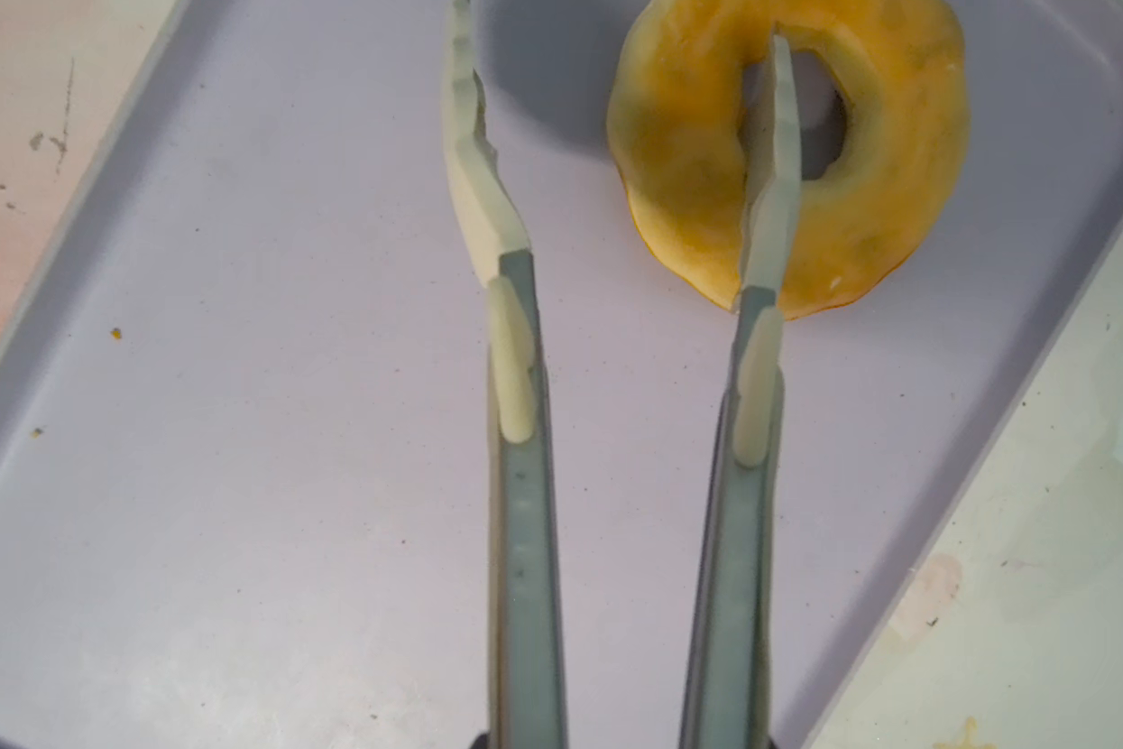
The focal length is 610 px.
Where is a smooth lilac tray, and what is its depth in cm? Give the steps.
Location: (202, 504)
Edge pixels: (111, 145), (913, 569)
Apparent size = sqrt((913 - 111)^2 + (569 - 145)^2) = 907 px
Real size: about 28.0 cm
Distance = focal length * real size / apparent size = 610 * 28.0 / 907 = 18.8 cm
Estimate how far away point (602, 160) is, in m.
0.190
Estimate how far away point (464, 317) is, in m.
0.190
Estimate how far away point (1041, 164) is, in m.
0.207
